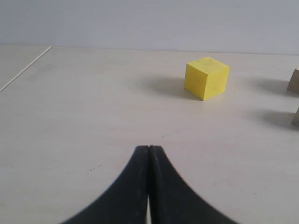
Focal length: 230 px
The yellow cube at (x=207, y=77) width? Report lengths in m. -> 0.09
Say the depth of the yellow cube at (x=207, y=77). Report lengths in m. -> 0.43
